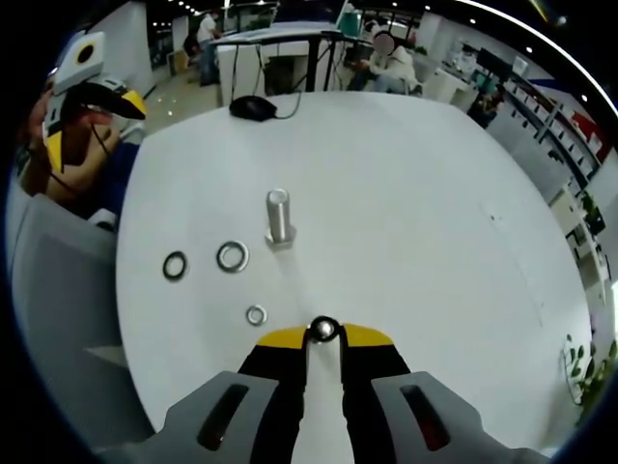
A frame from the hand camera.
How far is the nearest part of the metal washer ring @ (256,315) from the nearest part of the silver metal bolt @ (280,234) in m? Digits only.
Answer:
0.062
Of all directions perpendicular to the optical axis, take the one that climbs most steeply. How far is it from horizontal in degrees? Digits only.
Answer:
31
